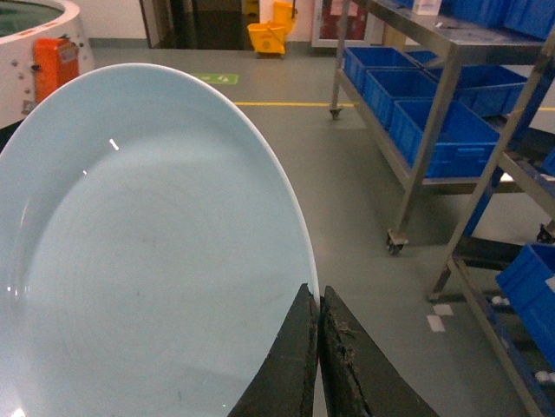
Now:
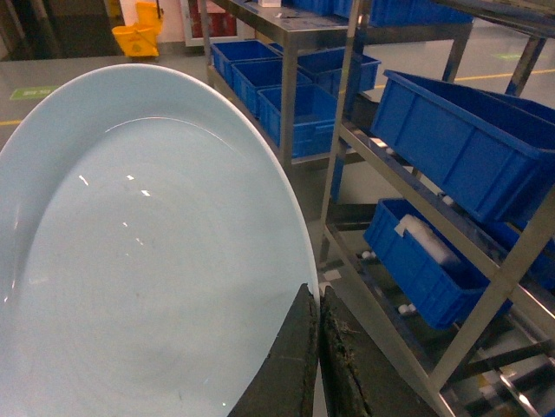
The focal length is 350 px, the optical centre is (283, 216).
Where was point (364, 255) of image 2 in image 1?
[495, 300]
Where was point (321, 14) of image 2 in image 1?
[486, 26]
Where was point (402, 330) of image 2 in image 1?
[541, 402]
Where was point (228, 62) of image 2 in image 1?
[362, 67]
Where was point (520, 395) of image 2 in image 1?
out of view
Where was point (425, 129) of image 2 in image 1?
out of view
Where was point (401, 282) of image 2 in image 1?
[542, 343]
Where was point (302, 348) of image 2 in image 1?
on the gripper
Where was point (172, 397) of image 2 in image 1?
moved
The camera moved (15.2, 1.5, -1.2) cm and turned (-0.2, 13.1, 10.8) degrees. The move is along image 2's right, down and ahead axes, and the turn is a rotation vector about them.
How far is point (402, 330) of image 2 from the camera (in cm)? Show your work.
Match in image 1: (541, 402)
Lens distortion: small
With the camera's turn undone = (541, 402) rotated by (0.2, -13.1, -10.8) degrees = (458, 338)
Shift in x = 458 - 402 = 56 px
Pixels from centre = 458 - 283 = 175 px
Depth = (focal length × move right - pixels from centre × move ahead) / shift = (350 × 15.2 - 175 × (-1.2)) / 56 = (5320 - (-210)) / 56 = 5530 / 56 = 98.8 cm
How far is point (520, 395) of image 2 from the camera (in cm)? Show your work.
Match in image 1: out of view, so can't triangulate
Depth by eye ≈ 100.8 cm
